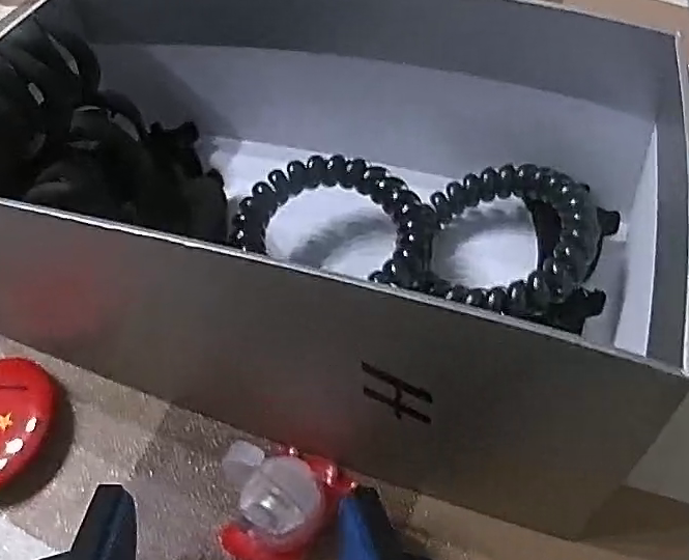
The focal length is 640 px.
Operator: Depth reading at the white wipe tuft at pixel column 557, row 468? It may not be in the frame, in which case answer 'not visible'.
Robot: not visible
Operator: Work out how far the grey open box at pixel column 325, row 325 is from the camera's viewpoint. It may not be in the frame, in which case answer 'not visible'.
Robot: Approx. 95 mm.
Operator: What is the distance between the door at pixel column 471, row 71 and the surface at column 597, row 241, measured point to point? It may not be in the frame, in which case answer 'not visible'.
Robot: not visible
